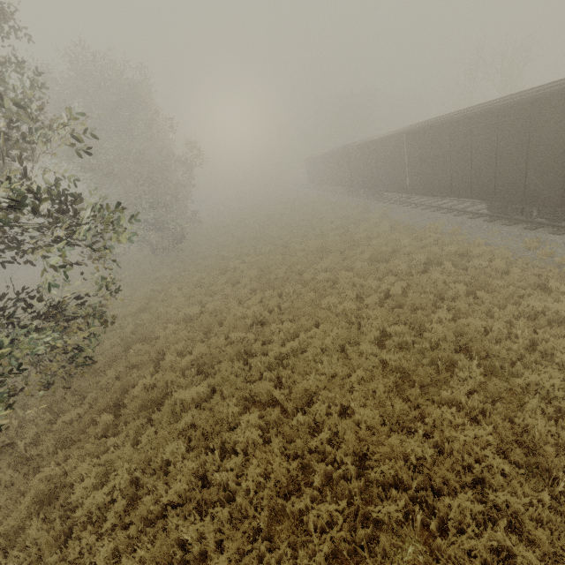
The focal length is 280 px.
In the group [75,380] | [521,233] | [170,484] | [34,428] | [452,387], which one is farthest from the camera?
[521,233]

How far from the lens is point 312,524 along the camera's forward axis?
4.36 m

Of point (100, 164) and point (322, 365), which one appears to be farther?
point (100, 164)

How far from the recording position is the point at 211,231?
33875 mm

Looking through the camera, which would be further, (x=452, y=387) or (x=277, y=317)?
(x=277, y=317)

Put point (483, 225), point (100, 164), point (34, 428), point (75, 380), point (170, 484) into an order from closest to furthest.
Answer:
point (170, 484) < point (34, 428) < point (75, 380) < point (483, 225) < point (100, 164)

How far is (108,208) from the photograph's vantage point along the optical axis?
17.5 ft

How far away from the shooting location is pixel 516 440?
503 centimetres

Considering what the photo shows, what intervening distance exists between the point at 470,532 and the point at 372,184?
2277 cm

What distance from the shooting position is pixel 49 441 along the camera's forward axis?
7.27m

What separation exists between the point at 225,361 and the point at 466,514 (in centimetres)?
623

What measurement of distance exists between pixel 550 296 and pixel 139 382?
1203cm

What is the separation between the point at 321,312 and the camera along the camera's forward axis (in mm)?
9680

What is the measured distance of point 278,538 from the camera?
15.0 ft

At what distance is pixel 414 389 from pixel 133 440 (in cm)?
682

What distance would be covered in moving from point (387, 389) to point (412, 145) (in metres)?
15.3

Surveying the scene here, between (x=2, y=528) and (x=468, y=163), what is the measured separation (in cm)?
1854

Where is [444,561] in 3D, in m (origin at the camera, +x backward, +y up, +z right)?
(-3.53, -3.48, 2.02)

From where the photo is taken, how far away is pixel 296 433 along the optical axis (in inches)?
233

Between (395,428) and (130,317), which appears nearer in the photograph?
(395,428)

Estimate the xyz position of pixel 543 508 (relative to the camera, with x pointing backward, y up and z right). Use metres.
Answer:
(-3.93, -3.14, 3.63)

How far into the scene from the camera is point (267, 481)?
4957 millimetres
